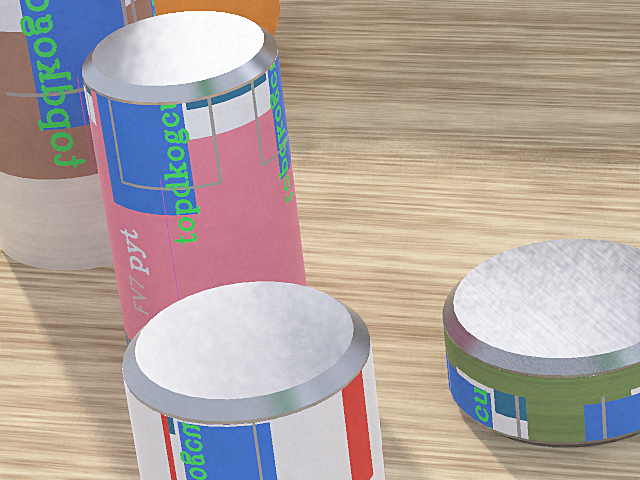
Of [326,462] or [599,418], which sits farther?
[599,418]

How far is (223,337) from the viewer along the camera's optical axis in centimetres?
61.9

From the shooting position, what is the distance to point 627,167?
934mm

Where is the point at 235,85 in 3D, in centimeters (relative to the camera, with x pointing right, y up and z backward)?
(-2.7, 5.0, -76.2)

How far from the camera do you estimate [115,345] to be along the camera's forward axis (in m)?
0.86

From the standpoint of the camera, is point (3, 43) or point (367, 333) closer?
point (367, 333)

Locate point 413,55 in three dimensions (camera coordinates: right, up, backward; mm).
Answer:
(42, 82, -1046)

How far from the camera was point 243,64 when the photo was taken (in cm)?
76.6

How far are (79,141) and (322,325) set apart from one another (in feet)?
0.93

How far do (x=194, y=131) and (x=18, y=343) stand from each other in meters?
0.14

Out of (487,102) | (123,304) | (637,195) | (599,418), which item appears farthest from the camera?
(487,102)

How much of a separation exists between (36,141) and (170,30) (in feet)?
0.35

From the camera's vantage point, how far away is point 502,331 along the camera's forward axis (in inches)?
30.37

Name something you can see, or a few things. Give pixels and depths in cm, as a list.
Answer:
- can [192,159]: 76.7 cm

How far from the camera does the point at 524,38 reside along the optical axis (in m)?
1.05

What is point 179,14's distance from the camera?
2.647 feet

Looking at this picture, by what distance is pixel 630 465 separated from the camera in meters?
0.76

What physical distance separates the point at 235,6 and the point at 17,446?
0.909 ft
